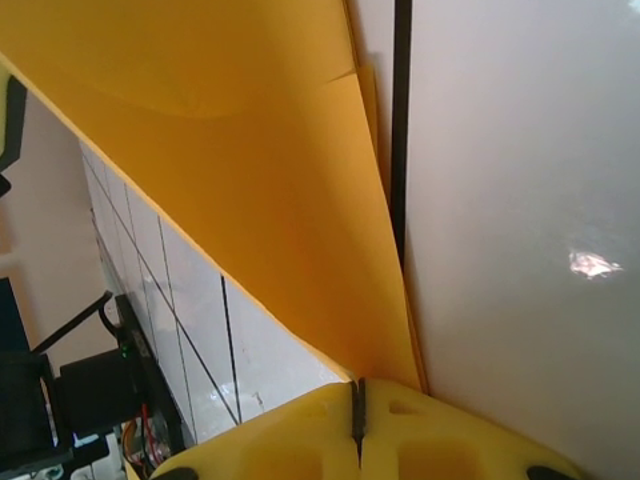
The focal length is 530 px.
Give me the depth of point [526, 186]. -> I'd estimate 5.9cm.
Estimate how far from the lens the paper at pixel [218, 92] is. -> Estimated at 8.6cm.
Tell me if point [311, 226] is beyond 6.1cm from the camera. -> Yes.
